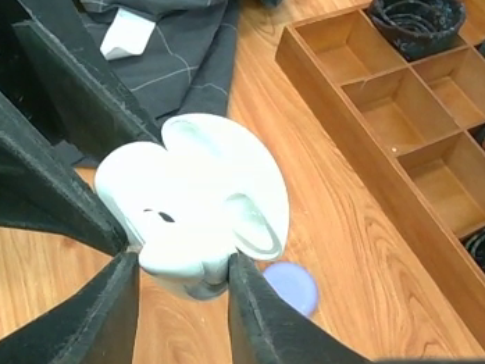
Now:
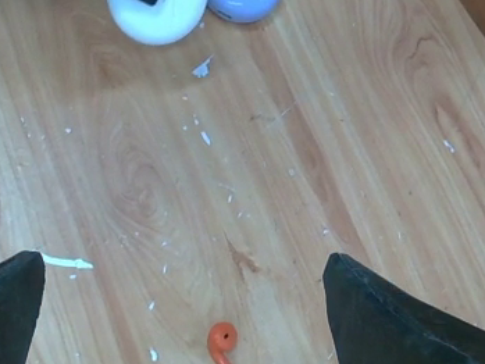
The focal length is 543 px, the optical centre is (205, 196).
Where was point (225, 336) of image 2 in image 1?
out of view
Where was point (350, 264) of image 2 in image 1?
on the gripper
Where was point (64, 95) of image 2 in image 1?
out of view
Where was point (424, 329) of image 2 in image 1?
on the gripper
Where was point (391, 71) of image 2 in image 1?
out of view
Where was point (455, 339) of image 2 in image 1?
on the gripper
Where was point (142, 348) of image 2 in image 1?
out of view
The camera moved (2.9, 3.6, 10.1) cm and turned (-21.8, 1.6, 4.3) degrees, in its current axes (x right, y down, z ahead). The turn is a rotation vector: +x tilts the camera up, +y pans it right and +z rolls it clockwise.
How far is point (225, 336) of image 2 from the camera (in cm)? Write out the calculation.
In image 1: out of view, so can't triangulate
Depth ≈ 29.3 cm
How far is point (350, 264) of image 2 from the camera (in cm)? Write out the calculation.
In image 1: it moves with the camera, so can't triangulate
Depth ≈ 13.4 cm
